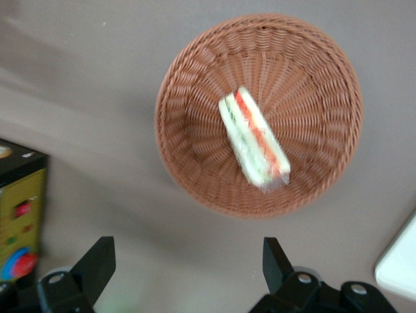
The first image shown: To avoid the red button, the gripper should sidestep right.
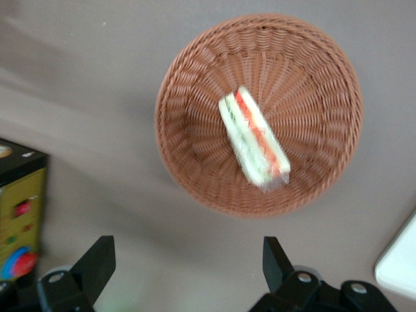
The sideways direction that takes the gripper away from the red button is right.
